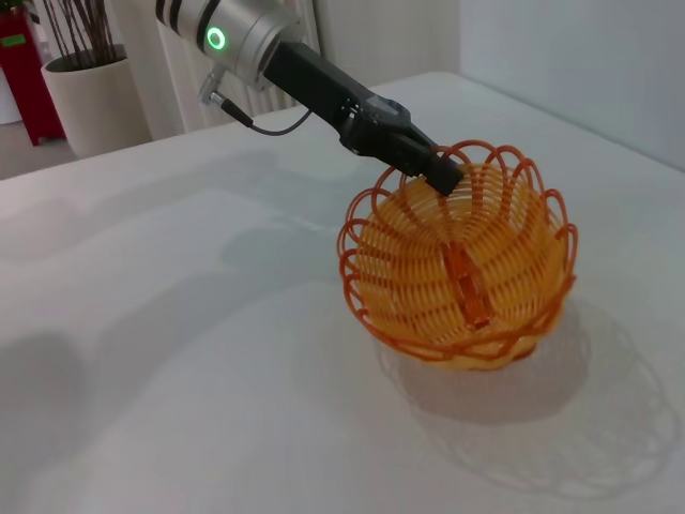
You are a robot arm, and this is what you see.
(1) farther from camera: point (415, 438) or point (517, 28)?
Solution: Point (517, 28).
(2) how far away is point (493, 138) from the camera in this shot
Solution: 65.1 centimeters.
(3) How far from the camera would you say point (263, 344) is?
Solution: 42.1 centimeters.
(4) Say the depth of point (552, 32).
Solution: 64.7 centimeters.
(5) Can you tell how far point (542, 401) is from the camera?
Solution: 34.9 centimeters.
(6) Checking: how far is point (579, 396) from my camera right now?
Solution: 34.8 centimeters.
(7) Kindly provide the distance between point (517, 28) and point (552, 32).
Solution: 6.1 centimeters.
